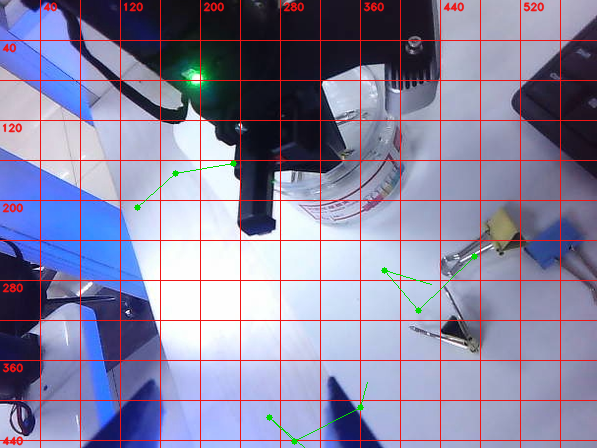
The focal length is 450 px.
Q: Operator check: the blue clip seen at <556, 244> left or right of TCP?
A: right
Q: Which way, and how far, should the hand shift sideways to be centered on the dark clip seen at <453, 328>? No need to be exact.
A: 9 cm right
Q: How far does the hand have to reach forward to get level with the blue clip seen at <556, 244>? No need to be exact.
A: roughly 14 cm
